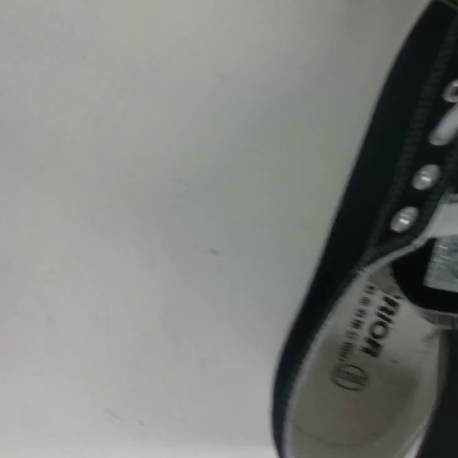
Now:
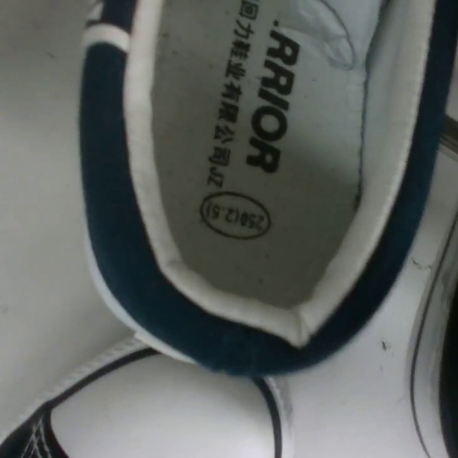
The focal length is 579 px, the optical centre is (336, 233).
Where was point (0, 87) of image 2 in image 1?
out of view
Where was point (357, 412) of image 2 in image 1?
out of view
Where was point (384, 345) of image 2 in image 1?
out of view
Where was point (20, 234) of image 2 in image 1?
out of view
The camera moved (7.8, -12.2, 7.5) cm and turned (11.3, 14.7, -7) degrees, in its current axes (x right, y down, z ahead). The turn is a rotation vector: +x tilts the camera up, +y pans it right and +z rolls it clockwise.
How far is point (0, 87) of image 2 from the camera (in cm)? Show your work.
Match in image 1: out of view, so can't triangulate
Depth ≈ 21.0 cm
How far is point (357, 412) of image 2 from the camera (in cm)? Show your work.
Match in image 1: out of view, so can't triangulate
Depth ≈ 23.0 cm
